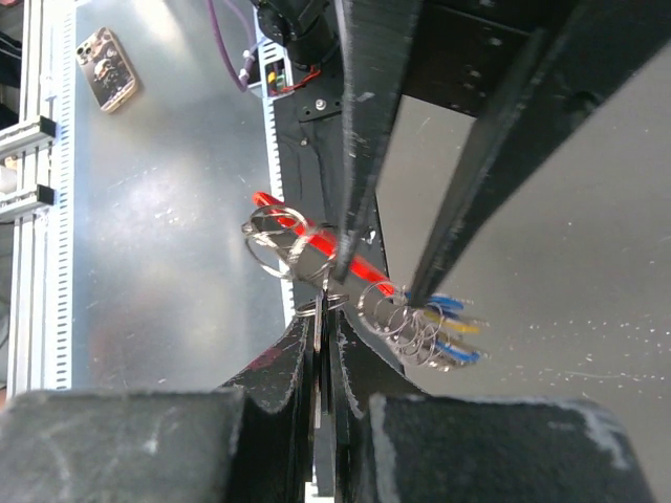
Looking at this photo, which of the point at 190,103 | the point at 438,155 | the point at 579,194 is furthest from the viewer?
the point at 190,103

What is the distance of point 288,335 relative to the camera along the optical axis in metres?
0.11

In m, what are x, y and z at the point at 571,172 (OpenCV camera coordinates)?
(0.245, -0.086, 0.422)

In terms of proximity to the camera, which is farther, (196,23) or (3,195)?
(3,195)

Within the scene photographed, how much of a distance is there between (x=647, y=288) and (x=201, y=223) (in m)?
0.51

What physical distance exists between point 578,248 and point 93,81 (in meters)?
0.73

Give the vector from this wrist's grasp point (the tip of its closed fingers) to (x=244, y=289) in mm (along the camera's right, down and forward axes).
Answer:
(-109, 23, 365)

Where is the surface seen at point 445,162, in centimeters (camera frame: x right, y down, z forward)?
(12.5, -10.5, 46.6)

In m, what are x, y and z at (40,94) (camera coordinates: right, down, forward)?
(-0.514, -0.279, 0.707)

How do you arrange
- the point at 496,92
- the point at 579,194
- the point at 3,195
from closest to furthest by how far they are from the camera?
the point at 496,92
the point at 579,194
the point at 3,195

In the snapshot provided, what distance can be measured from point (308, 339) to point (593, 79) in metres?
0.09

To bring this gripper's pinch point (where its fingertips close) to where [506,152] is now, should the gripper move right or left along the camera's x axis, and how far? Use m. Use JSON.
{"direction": "right", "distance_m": 0.048}

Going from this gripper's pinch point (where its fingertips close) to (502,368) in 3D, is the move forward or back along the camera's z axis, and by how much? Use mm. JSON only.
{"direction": "forward", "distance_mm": 263}

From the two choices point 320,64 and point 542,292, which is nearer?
point 542,292

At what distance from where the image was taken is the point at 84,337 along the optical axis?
58.2 cm

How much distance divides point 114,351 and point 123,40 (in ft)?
1.63

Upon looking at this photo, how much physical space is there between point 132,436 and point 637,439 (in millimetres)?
468

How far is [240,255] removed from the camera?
0.52 m

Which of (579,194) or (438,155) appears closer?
(579,194)

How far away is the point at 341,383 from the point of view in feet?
0.27

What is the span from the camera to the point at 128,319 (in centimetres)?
56.2

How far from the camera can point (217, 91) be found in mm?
583

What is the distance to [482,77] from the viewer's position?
131mm

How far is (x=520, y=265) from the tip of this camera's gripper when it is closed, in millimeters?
336

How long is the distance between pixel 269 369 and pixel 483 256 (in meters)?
0.39

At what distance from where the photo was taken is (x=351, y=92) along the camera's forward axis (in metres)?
0.11

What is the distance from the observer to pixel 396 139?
0.49 meters
